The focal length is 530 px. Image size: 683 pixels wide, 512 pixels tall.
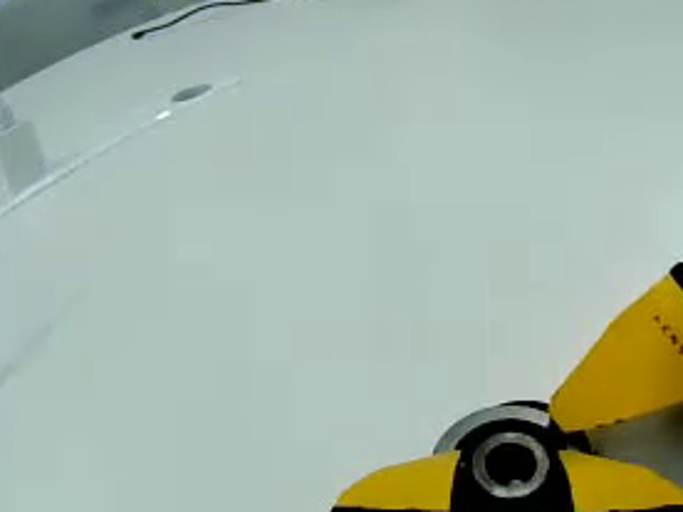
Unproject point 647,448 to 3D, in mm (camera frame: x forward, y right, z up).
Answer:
(129, 86, -61)

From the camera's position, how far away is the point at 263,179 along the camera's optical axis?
1.000 ft

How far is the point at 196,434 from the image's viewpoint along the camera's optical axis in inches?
6.86

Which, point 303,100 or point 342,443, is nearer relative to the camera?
point 342,443

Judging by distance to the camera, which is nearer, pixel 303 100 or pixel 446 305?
pixel 446 305

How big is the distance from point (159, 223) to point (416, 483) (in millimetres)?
234

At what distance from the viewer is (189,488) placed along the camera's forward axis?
0.16 metres

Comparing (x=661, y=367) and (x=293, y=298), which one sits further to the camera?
(x=293, y=298)

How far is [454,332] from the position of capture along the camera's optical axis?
186mm

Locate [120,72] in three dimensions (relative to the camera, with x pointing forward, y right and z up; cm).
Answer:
(61.7, -30.4, 22.3)

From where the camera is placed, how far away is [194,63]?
0.56 meters

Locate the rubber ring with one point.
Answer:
(466,429)

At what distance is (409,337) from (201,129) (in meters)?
0.27

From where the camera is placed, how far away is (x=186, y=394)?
19.0 cm

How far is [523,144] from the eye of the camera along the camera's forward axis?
0.28m

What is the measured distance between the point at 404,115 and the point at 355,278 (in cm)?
16.1

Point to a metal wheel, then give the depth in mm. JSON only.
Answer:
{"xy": [511, 468], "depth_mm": 120}

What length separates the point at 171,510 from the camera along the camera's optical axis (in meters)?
0.15

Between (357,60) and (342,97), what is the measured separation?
89 millimetres
